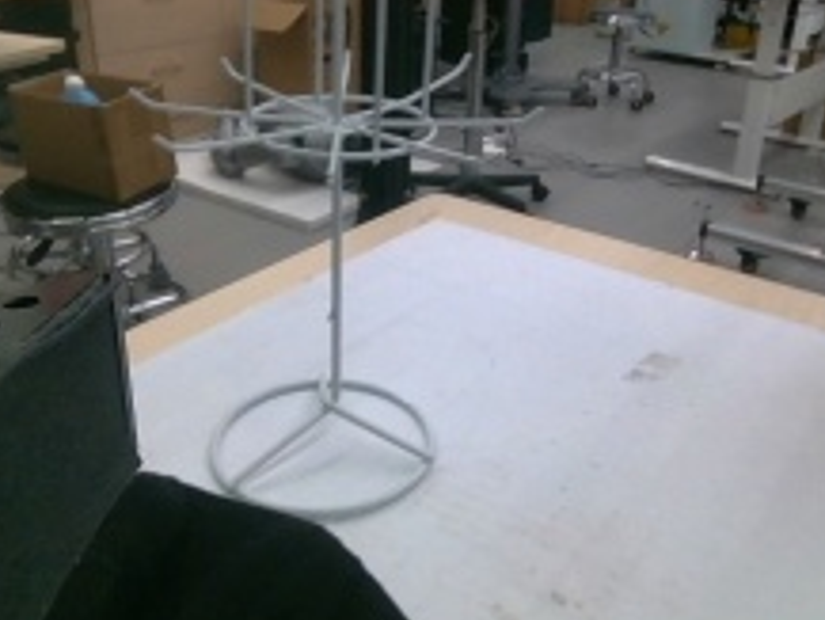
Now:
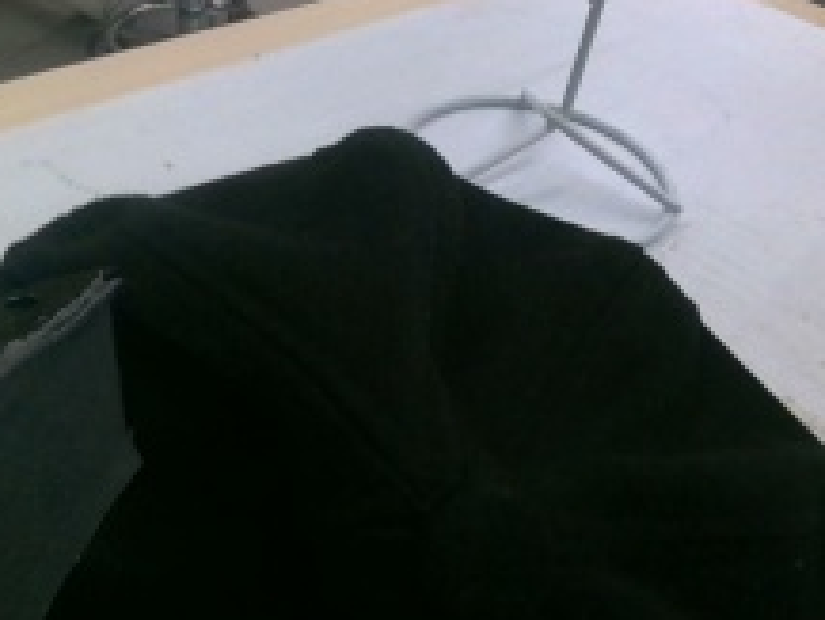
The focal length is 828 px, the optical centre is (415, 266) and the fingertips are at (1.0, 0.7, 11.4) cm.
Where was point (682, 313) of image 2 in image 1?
[333, 577]
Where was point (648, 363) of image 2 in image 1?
[295, 615]
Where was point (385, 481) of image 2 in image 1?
out of view
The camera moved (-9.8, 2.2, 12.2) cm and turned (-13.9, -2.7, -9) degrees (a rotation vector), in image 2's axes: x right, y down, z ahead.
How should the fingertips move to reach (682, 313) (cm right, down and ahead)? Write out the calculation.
Same point in image 1: (333, 577)
Lens distortion: small
Without the rotation = (333, 577) rotated by (13.9, 2.7, 9) degrees = (346, 351)
Disparity in x = 346 - 682 = -336 px
Pixels from centre = 346 - 415 = -69 px
Depth = (focal length * move right - pixels from centre * move ahead) / disparity = (828 * (-9.8) - (-69) * 12.2) / (-336) = (-8114.4 - (-841.8)) / (-336) = -7272.6 / (-336) = 21.6 cm
Right of the camera = (x - centre x) * depth / focal length = (682 - 415) * 21.6 / 828 = 7.0 cm
Down from the camera = (y - centre y) * depth / focal length = (313 - 266) * 21.6 / 828 = 1.2 cm
From the fingertips = (right, down, depth) - fingertips = (7.0, 1.2, 21.6) - (1.0, 0.7, 11.4) = (6.0, 0.5, 10.2) cm
Between the fingers? no
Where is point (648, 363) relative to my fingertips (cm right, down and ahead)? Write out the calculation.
Same point in image 1: (295, 615)
Lens distortion: small
Without the rotation = (295, 615) rotated by (13.9, 2.7, 9) degrees = (307, 378)
Disparity in x = 307 - 648 = -341 px
Pixels from centre = 307 - 415 = -108 px
Depth = (focal length * move right - pixels from centre * move ahead) / disparity = (828 * (-9.8) - (-108) * 12.2) / (-341) = (-8114.4 - (-1317.6)) / (-341) = -6796.8 / (-341) = 19.9 cm
Right of the camera = (x - centre x) * depth / focal length = (648 - 415) * 19.9 / 828 = 5.6 cm
Down from the camera = (y - centre y) * depth / focal length = (363 - 266) * 19.9 / 828 = 2.3 cm
From the fingertips = (right, down, depth) - fingertips = (5.6, 2.3, 19.9) - (1.0, 0.7, 11.4) = (4.6, 1.6, 8.5) cm
Between the fingers? no
